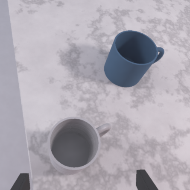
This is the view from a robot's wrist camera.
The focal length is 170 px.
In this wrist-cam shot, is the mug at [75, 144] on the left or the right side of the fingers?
Left.
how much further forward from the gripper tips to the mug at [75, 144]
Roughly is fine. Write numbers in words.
Six inches.
